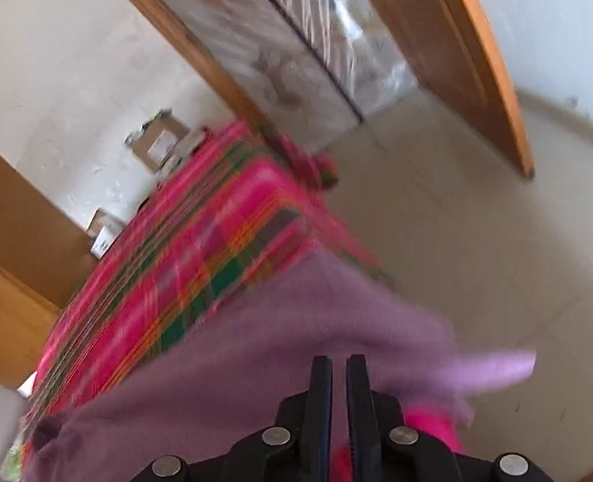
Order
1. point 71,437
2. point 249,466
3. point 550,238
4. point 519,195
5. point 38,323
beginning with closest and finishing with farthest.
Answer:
point 249,466 → point 71,437 → point 550,238 → point 519,195 → point 38,323

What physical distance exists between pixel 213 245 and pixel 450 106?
1.45 meters

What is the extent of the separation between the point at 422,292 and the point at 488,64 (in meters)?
0.68

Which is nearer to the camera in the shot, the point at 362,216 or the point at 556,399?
the point at 556,399

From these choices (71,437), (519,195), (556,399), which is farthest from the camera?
(519,195)

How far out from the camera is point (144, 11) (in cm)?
110.8

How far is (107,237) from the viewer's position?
4.938 feet

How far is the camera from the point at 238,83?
63.68 inches

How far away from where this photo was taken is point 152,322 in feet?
1.17

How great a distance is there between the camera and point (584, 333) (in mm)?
598

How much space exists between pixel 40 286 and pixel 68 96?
2.634 ft

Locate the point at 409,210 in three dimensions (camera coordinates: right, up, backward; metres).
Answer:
(0.400, 0.112, -1.222)

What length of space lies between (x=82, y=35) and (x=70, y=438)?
1.52 metres

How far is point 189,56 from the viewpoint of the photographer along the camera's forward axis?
4.164 ft

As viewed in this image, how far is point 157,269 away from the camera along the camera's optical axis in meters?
0.44

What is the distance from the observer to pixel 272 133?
0.72 m

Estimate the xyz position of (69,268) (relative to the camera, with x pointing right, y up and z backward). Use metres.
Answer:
(-1.024, -0.097, -1.345)

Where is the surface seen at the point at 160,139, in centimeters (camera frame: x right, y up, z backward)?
(-55.7, 41.3, -132.2)

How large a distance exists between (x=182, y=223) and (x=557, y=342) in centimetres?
82.0

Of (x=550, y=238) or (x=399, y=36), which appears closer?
(x=550, y=238)

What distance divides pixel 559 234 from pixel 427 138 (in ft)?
2.53

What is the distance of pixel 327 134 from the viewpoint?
6.124 ft

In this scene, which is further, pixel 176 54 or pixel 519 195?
pixel 176 54
